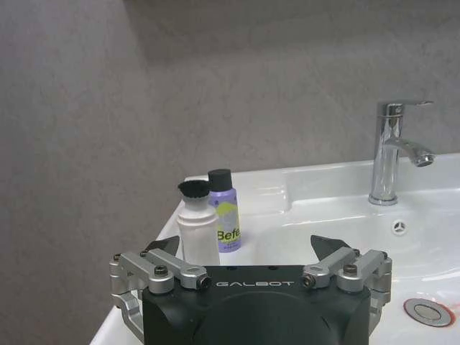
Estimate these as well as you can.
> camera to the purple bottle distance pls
411 mm
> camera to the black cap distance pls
265 mm
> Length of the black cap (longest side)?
28 mm
